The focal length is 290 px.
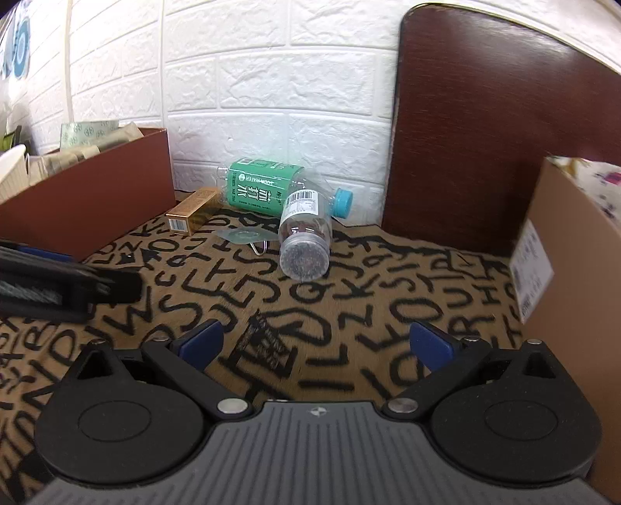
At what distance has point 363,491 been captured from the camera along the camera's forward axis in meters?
0.032

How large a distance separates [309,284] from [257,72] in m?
0.242

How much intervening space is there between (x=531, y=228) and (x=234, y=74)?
0.350 meters

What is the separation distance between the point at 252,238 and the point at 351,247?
93mm

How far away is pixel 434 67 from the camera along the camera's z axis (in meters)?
0.212

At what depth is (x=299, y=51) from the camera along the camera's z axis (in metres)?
0.255

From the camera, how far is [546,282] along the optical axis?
0.516ft

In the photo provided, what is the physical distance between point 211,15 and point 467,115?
0.315 metres

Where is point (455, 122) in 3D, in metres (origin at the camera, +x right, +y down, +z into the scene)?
(0.128, -0.121, 0.233)

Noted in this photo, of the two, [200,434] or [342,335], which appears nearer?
[200,434]

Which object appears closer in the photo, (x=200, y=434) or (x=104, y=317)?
(x=200, y=434)

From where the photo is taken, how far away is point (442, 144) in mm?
249

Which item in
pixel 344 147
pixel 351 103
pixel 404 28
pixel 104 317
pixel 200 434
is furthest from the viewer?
pixel 344 147

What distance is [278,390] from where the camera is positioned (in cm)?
14.9

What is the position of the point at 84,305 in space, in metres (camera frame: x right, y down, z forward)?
(-0.085, 0.020, 0.078)

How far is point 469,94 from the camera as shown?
213 mm

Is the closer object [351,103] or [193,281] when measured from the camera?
[193,281]

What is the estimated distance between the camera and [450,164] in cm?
25.6

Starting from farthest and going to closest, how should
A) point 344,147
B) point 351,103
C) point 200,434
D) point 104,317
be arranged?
point 344,147
point 351,103
point 104,317
point 200,434

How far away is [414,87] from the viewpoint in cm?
23.0

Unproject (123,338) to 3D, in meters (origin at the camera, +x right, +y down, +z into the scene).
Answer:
(-0.139, 0.062, 0.166)

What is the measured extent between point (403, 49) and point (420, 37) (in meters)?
0.022

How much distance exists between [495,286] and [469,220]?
0.081m
